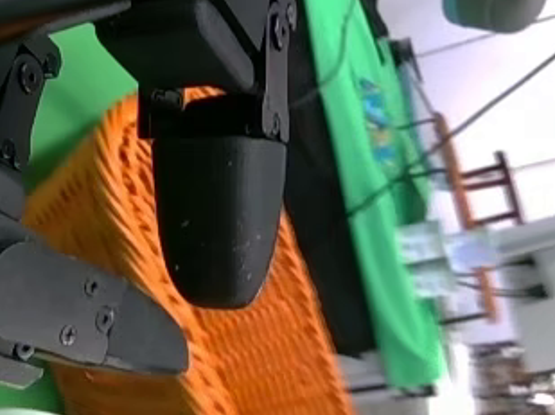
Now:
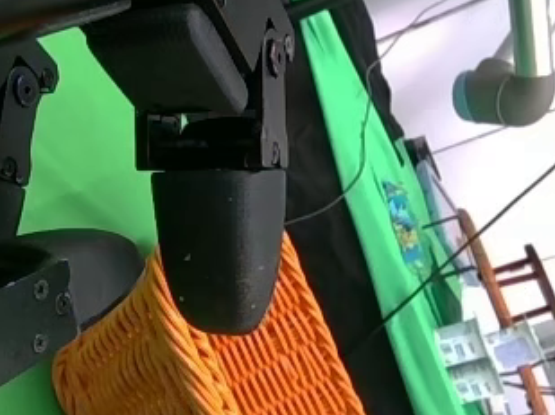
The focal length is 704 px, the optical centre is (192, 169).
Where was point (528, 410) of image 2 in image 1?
[480, 309]
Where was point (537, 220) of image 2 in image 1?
[512, 125]
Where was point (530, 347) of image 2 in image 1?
[489, 250]
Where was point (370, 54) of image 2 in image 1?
out of view
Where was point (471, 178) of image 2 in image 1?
[451, 77]
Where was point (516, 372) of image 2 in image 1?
[472, 274]
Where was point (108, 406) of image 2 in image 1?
hidden
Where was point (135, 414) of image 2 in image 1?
hidden
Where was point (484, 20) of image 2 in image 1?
out of view
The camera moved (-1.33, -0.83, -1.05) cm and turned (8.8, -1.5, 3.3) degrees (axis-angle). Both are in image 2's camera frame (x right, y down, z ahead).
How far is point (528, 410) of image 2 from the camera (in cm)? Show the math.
Same point in image 1: (480, 309)
Lens distortion: small
Corrected for the turn = (480, 309) rotated by (-8.8, 1.5, -3.3) degrees = (526, 410)
Shift in x = 526 - 528 = -2 px, too small to triangulate
Depth ~ 104.6 cm
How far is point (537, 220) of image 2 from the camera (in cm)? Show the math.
Same point in image 1: (512, 125)
Lens distortion: small
Corrected for the turn = (512, 125) rotated by (-8.8, 1.5, -3.3) degrees = (535, 214)
Shift in y = 214 - 220 = -6 px, too small to triangulate
Depth ~ 177.7 cm
